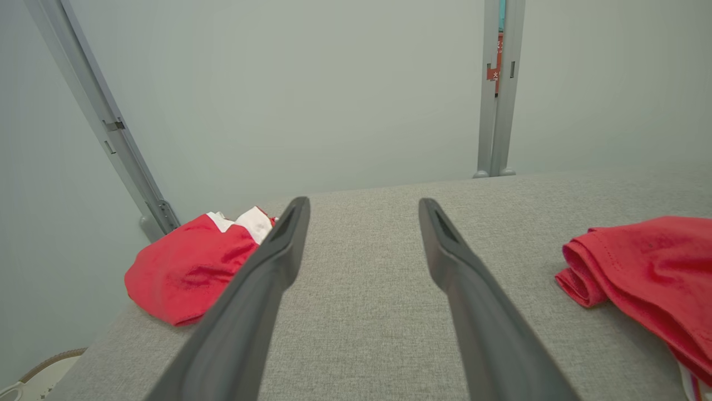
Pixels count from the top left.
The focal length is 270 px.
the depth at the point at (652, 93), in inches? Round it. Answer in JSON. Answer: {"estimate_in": 23}
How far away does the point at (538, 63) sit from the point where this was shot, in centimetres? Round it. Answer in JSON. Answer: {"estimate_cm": 58}
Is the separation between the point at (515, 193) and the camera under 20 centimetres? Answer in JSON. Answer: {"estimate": false}
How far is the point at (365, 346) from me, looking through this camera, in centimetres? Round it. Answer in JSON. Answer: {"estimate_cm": 21}
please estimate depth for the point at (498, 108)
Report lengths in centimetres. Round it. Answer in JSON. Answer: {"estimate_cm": 64}
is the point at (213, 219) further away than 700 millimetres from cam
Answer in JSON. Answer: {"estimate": false}
